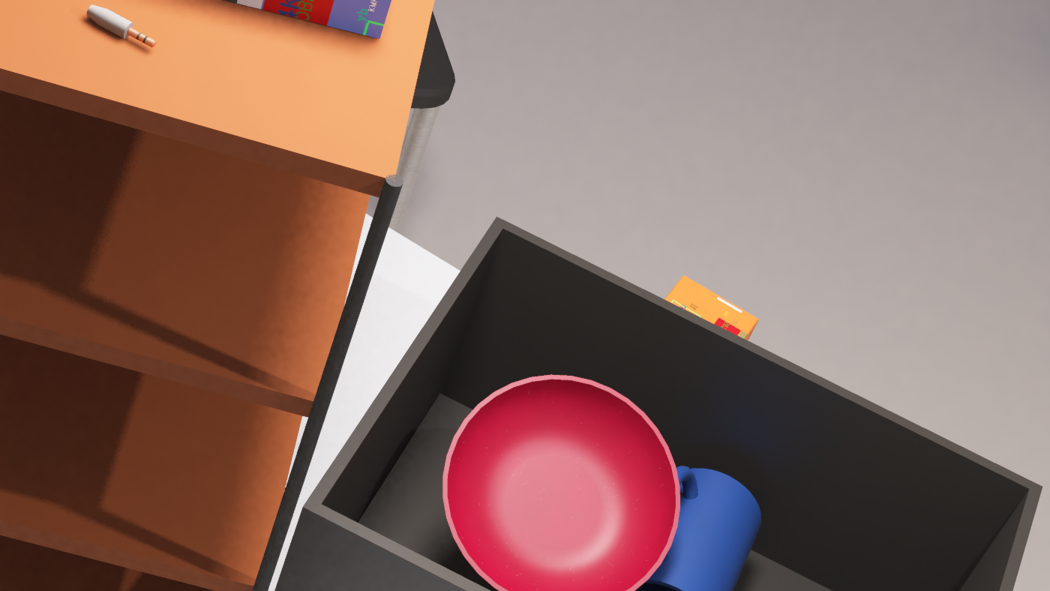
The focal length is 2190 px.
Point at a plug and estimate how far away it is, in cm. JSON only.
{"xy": [117, 24], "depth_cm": 100.2}
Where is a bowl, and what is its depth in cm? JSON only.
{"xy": [561, 488], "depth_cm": 142.3}
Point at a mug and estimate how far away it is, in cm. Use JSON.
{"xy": [708, 534], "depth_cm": 144.8}
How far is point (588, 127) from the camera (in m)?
3.31
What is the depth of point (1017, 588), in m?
2.88
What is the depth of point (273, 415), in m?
1.29
